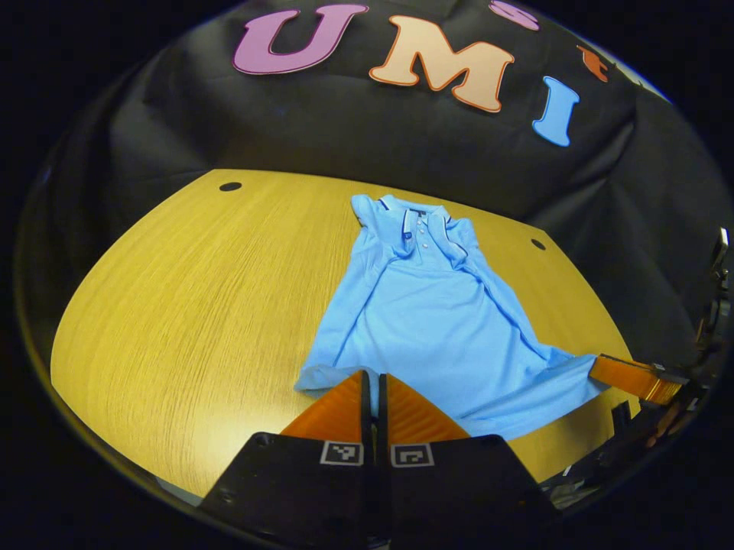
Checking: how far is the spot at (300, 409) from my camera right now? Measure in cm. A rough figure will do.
Somewhere near 18 centimeters.

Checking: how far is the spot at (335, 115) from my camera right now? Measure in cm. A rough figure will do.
Somewhere near 44 centimeters.

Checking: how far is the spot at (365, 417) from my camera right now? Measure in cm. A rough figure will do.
Somewhere near 9 centimeters.

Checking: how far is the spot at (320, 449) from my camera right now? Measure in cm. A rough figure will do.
Somewhere near 6 centimeters.

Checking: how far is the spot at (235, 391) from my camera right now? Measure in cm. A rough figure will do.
Somewhere near 17 centimeters.

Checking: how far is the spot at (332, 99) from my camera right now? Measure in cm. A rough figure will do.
Somewhere near 41 centimeters.

